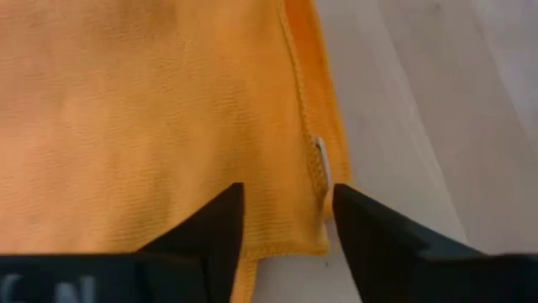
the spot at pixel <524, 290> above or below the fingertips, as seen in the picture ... below
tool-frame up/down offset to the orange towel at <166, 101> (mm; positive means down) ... -30
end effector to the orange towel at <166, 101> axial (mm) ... 47
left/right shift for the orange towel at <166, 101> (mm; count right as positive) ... -63
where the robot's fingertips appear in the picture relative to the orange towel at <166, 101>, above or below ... below
